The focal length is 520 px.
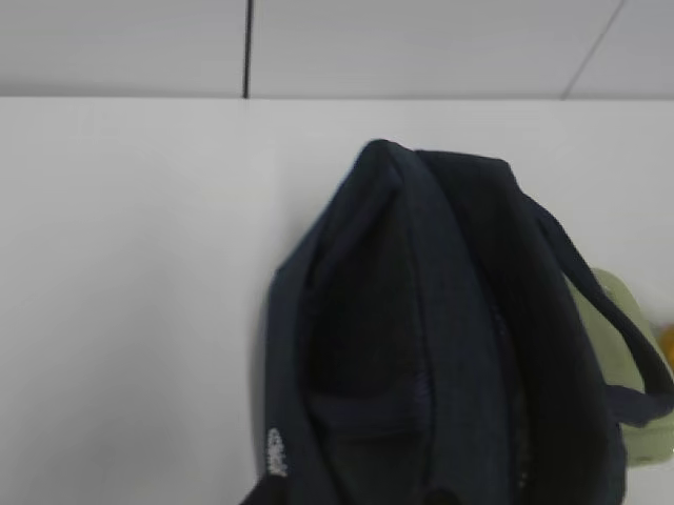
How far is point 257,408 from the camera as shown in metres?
0.318

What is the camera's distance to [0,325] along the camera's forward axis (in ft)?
1.064

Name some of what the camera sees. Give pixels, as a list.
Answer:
- bag [442, 348]

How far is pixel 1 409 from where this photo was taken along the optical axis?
11.82 inches
